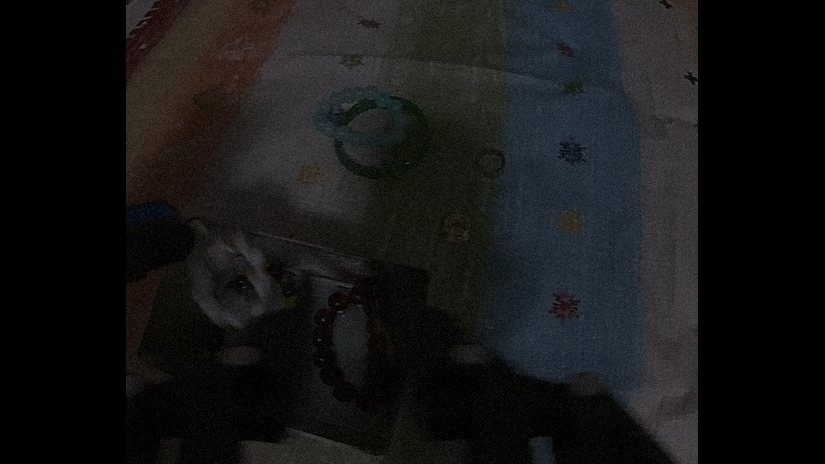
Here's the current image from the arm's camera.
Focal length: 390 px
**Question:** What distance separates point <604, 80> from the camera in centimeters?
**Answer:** 29.8

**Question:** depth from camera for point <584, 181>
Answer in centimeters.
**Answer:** 26.7

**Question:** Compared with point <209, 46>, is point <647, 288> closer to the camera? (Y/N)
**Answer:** Y

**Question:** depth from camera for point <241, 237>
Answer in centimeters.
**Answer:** 19.8

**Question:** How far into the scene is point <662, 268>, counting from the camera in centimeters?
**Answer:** 23.9

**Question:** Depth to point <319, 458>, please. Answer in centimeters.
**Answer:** 20.6

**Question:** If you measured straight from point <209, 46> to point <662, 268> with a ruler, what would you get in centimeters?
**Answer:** 47.0

